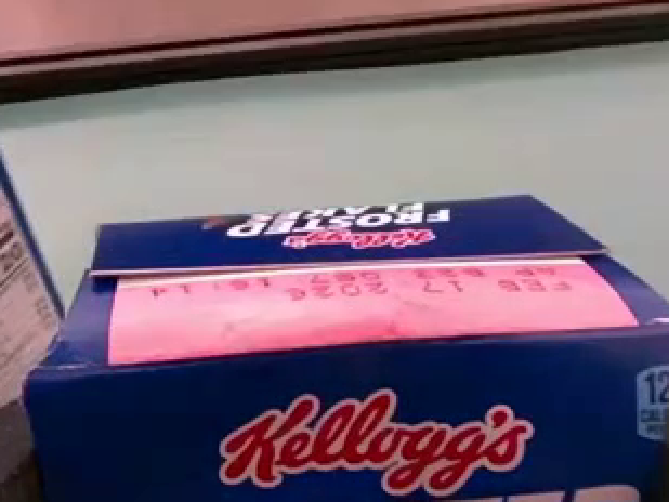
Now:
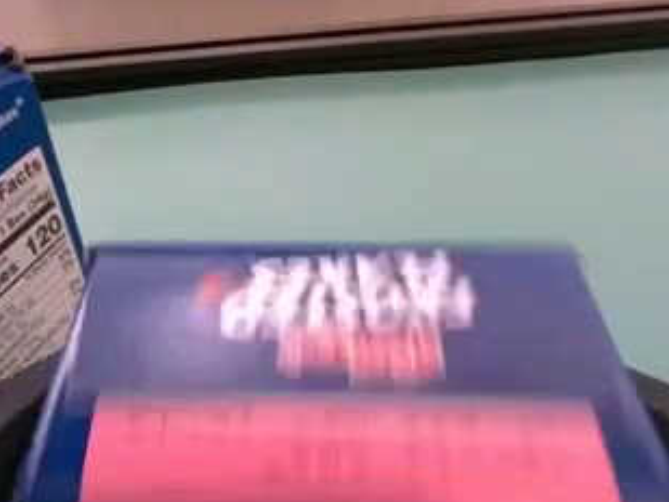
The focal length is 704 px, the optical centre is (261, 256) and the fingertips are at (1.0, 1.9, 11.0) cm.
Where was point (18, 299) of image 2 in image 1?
out of view
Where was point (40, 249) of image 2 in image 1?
[3, 275]
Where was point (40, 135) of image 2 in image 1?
out of view
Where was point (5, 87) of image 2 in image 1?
out of view
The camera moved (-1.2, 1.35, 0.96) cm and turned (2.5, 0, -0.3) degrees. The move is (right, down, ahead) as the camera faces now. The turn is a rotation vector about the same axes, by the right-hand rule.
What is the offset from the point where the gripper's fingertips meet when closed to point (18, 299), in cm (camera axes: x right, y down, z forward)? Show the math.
Match in image 1: out of view, so can't triangulate
Depth by eye ≈ 16.0 cm
Right of the camera = (x − centre x) × depth ÷ focal length = (18 − 261) × 16.0 ÷ 704 = -5.5 cm
Down from the camera = (y − centre y) × depth ÷ focal length = (299 − 256) × 16.0 ÷ 704 = 1.0 cm
From the fingertips = (right, down, depth) − fingertips = (-5.5, 1.0, 16.0) − (1.0, 1.9, 11.0) = (-6.5, -0.9, 5.0) cm
If I closed now, would that point be between the fingertips? no
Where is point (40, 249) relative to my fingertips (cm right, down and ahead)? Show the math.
Match in image 1: (3, 275)
Lens distortion: small
With the camera's turn undone = (3, 275) rotated by (-2.5, 0, 0.3) degrees = (2, 304)
Shift in y = 304 − 249 = 55 px
Pixels from centre = 304 − 256 = 48 px
Depth = (focal length × move down − pixels from centre × move ahead) ÷ shift = (704 × 1.35 − 48 × 0.96) ÷ 55 = (950.4 − 46.08) ÷ 55 = 904.32 ÷ 55 = 16.4 cm
Right of the camera = (x − centre x) × depth ÷ focal length = (40 − 261) × 16.4 ÷ 704 = -5.1 cm
Down from the camera = (y − centre y) × depth ÷ focal length = (249 − 256) × 16.4 ÷ 704 = -0.2 cm
From the fingertips = (right, down, depth) − fingertips = (-5.1, -0.2, 16.4) − (1.0, 1.9, 11.0) = (-6.1, -2.1, 5.4) cm
If I closed now, would that point be between the fingertips? no
